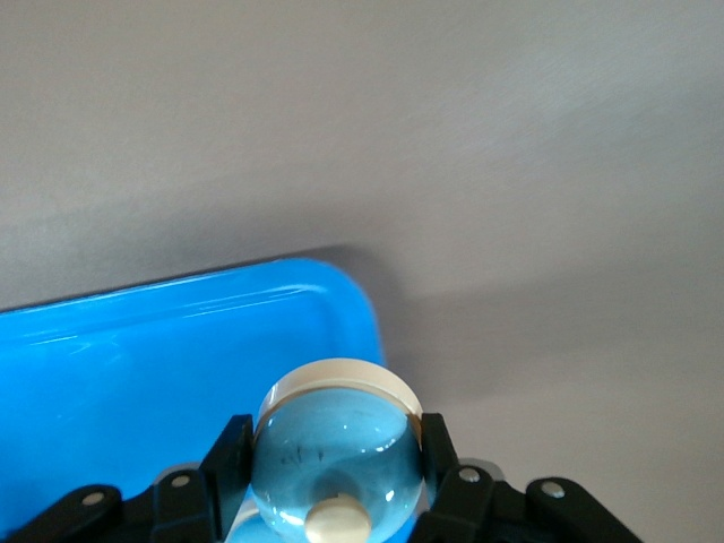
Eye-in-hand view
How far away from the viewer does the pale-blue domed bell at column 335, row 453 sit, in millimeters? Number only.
128
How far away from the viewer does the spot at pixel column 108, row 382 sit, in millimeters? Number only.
257
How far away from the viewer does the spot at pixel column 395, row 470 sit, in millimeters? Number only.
131
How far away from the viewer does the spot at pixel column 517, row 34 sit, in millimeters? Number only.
210
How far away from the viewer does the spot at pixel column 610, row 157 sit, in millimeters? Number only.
220
